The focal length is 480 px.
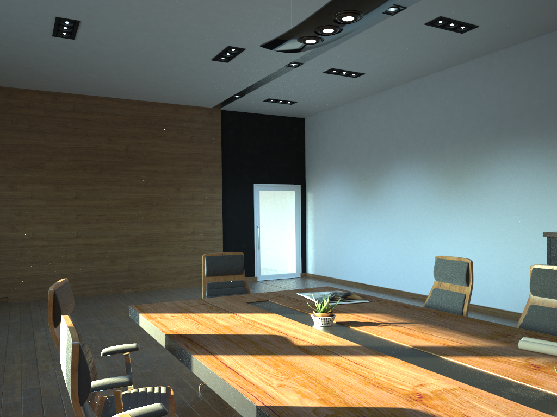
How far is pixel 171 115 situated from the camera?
9.62 metres

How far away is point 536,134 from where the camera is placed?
20.5 ft

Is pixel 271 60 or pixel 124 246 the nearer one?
pixel 271 60

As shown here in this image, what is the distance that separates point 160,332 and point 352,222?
7.31 metres

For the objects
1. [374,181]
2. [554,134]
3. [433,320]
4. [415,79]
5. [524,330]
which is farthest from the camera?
[374,181]

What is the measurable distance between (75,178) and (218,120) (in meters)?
3.09

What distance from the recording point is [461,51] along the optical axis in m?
6.71

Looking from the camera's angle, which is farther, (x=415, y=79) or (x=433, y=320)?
(x=415, y=79)

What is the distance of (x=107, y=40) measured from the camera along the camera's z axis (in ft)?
20.2

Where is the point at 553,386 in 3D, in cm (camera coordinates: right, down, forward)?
(104, 59, 182)

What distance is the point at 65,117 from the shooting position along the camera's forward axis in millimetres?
8699

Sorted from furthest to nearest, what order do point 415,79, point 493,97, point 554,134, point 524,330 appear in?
1. point 415,79
2. point 493,97
3. point 554,134
4. point 524,330

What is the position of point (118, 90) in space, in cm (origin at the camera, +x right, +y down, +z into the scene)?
(-285, -250, 860)

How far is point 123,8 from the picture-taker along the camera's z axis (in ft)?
17.1

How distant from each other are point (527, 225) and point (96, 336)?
5.71m

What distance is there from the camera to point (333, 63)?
7195 millimetres

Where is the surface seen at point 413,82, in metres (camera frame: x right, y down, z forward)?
(2.28, -2.50, 8.14)

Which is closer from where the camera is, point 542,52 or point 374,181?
point 542,52

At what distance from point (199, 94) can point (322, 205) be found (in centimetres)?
360

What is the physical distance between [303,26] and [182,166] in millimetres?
7305

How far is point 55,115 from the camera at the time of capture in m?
8.63

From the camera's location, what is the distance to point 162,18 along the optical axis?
5485 mm

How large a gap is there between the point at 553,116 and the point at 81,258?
7.87 metres
